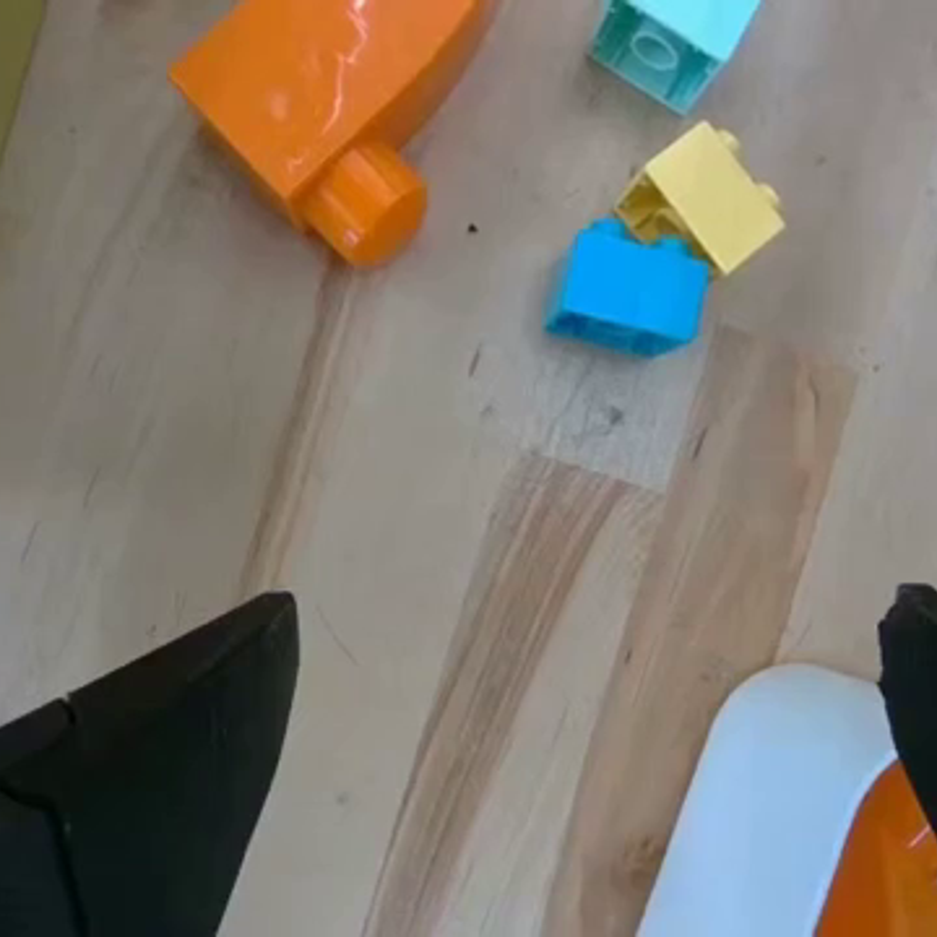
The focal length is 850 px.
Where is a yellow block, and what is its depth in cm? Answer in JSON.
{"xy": [711, 193], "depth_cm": 19.4}
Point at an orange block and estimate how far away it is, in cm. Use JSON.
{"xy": [318, 95], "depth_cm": 18.3}
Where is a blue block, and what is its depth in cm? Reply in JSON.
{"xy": [628, 287], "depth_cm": 19.2}
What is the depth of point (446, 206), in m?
0.218
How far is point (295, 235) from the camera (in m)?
0.215
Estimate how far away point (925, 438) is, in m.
0.234
